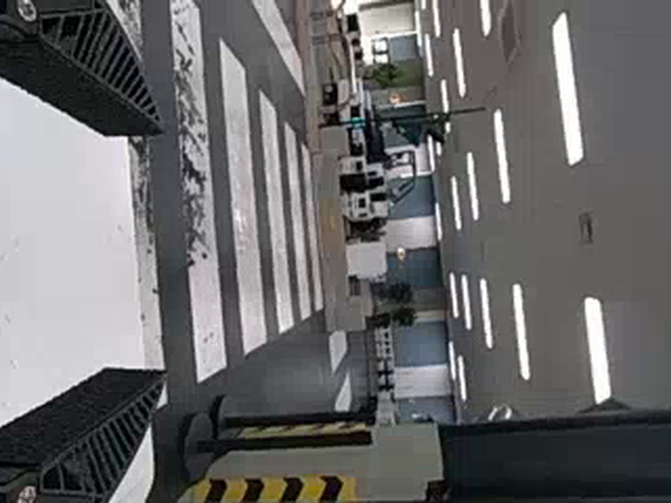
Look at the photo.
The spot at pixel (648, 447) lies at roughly 133 centimetres from the camera.
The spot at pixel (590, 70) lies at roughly 350 centimetres from the camera.
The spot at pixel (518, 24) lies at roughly 506 centimetres from the camera.
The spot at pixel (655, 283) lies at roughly 291 centimetres from the camera.
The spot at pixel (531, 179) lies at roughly 514 centimetres from the camera.
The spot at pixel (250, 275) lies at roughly 341 centimetres from the camera.
